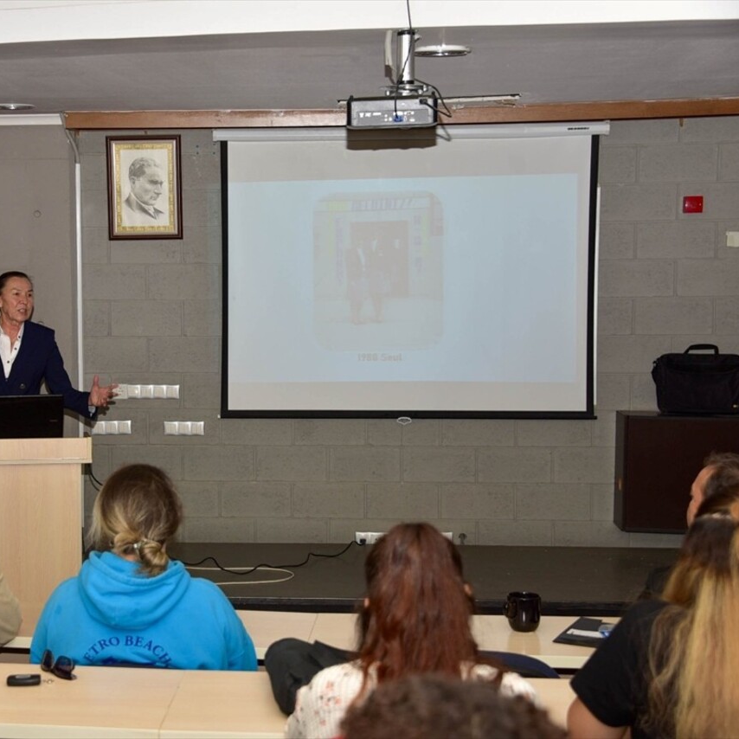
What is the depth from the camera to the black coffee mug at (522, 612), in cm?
308.4
